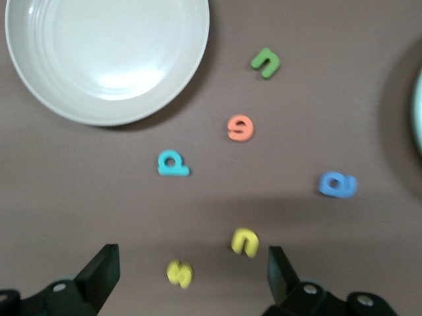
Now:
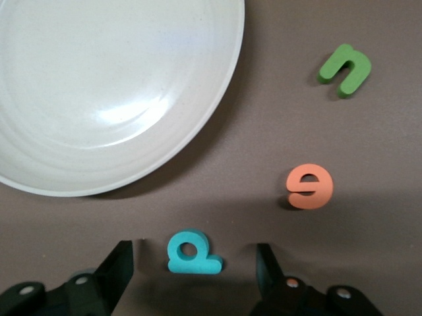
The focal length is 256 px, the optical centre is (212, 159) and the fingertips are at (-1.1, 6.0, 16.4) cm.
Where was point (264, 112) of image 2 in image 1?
[219, 85]
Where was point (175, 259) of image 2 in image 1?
[162, 167]
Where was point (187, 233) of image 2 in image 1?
[170, 150]
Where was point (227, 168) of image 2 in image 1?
[195, 116]
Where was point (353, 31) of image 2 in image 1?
[273, 40]
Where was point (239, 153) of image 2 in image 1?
[203, 107]
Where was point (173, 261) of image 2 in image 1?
[161, 168]
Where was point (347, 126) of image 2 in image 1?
[265, 96]
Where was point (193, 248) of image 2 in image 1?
[173, 161]
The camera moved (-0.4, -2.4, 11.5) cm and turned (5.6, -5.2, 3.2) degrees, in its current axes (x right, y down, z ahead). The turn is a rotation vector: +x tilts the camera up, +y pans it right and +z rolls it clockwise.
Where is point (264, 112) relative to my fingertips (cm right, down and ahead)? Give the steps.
In image 1: (219, 85)
Lens distortion: small
With the camera's turn undone = (219, 85) rotated by (-5.6, 5.2, -3.2) degrees = (239, 110)
Disparity in x = 239 − 264 = -25 px
Pixels from centre = 239 − 212 = 27 px
Depth = (focal length × move right − pixels from centre × move ahead) / disparity = (256 × (-0.4) − 27 × 11.5) / (-25) = (-102.4 − 310.5) / (-25) = -412.9 / (-25) = 16.5 cm
Right of the camera = (x − centre x) × depth / focal length = (264 − 212) × 16.5 / 256 = 3.4 cm
Down from the camera = (y − centre y) × depth / focal length = (112 − 159) × 16.5 / 256 = -3.0 cm
From the fingertips = (right, down, depth) − fingertips = (3.4, -3.0, 16.5) − (-1.1, 6.0, 16.4) = (4.5, -9.0, 0.1) cm
Would closing now pinch that exact spot? no
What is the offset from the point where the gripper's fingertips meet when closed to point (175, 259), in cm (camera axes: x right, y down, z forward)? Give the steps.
In image 1: (162, 167)
Lens distortion: small
With the camera's turn undone = (162, 167) rotated by (-5.6, 5.2, -3.2) degrees = (187, 194)
Disparity in y = 194 − 259 = -65 px
Pixels from centre = 194 − 159 = 35 px
Depth = (focal length × move down − pixels from centre × move ahead) / disparity = (256 × (-2.4) − 35 × 11.5) / (-65) = (-614.4 − 402.5) / (-65) = -1016.9 / (-65) = 15.6 cm
Right of the camera = (x − centre x) × depth / focal length = (175 − 212) × 15.6 / 256 = -2.3 cm
Down from the camera = (y − centre y) × depth / focal length = (259 − 159) × 15.6 / 256 = 6.1 cm
From the fingertips = (right, down, depth) − fingertips = (-2.3, 6.1, 15.6) − (-1.1, 6.0, 16.4) = (-1.2, 0.1, -0.8) cm
Would closing now pinch that exact spot? yes
